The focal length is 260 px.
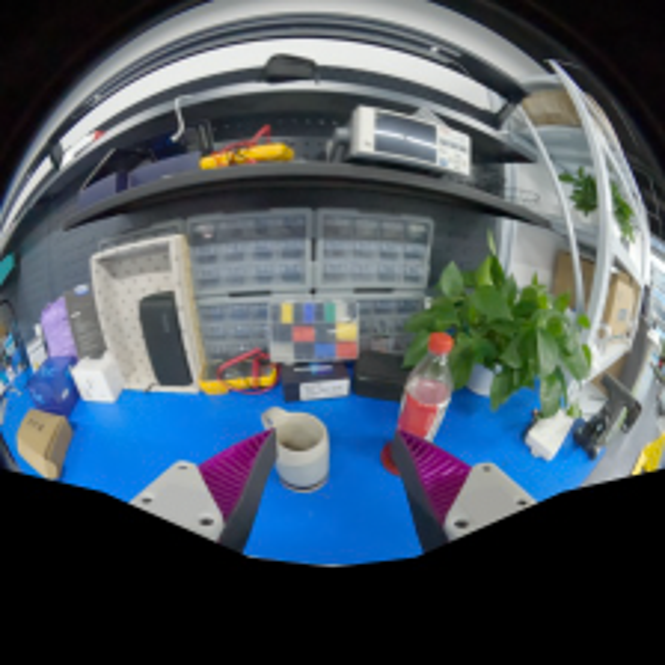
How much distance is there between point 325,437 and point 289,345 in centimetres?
27.3

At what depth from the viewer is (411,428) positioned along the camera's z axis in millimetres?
332

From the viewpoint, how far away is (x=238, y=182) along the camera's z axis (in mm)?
401

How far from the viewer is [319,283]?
0.56 m

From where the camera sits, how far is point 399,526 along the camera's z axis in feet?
0.90

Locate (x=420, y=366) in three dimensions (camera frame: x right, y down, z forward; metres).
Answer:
(0.108, 0.045, 0.313)

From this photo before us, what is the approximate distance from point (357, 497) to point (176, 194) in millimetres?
643

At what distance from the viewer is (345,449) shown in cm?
41.8

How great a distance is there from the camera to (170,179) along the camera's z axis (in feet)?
0.99

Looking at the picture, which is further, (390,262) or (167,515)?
(390,262)

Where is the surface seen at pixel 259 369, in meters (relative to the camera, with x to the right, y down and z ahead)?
(-0.163, 0.085, 0.550)

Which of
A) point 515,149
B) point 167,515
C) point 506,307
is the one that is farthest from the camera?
point 515,149

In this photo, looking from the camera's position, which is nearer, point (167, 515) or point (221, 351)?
point (167, 515)

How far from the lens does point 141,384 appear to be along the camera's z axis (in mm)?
504

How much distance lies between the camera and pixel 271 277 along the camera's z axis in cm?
54.0

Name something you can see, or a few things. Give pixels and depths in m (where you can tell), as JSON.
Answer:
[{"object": "cream mug", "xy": [298, 449]}, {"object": "blue tabletop", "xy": [342, 512], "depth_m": 0.303}, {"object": "green potted plant", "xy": [506, 322]}, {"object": "blue jar", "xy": [54, 390]}]

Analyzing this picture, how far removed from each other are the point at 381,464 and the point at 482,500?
14.18 inches

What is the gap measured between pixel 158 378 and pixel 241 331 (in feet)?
0.79
